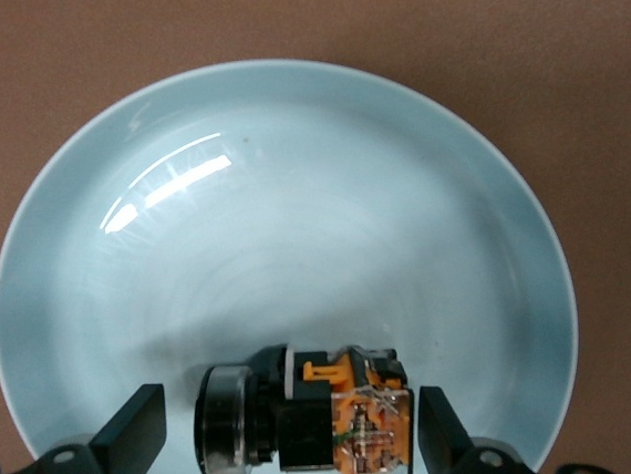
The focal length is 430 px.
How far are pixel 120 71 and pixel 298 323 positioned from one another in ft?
0.332

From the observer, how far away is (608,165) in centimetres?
13.8

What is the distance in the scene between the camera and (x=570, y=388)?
0.430ft

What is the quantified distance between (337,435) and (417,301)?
5.1 centimetres

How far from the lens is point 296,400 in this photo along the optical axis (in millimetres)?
127

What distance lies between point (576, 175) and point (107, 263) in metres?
0.159

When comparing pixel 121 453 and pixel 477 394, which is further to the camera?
pixel 477 394

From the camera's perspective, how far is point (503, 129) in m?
0.137

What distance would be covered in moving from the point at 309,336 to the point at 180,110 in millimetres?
85

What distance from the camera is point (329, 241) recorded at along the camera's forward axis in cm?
14.3

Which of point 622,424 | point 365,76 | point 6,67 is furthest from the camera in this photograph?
point 622,424

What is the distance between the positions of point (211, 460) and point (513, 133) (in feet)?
0.454

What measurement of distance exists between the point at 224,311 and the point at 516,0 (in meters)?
0.135

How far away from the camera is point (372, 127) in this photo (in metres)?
0.130

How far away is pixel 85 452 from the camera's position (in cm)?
10.8

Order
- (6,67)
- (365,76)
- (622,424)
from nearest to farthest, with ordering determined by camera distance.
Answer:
(365,76) < (6,67) < (622,424)

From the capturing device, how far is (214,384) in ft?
0.443

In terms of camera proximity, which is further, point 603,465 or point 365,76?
point 603,465

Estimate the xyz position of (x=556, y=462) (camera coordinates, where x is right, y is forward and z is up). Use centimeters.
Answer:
(9.4, 16.3, -8.8)

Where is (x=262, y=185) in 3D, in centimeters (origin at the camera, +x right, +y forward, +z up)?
(-1.7, 13.9, 1.7)

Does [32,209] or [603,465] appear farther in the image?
[603,465]

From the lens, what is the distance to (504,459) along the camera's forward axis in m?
0.102

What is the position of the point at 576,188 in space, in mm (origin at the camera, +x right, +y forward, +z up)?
(86, 140, 16)
